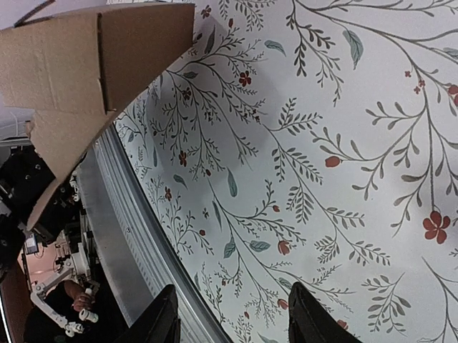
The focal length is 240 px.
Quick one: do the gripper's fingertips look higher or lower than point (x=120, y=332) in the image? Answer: Higher.
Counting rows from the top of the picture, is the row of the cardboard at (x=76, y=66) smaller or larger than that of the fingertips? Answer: Smaller.
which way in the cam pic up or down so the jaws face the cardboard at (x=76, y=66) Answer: Up.
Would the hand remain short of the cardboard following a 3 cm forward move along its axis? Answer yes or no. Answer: Yes.
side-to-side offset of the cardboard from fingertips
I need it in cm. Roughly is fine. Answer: 7 cm left.
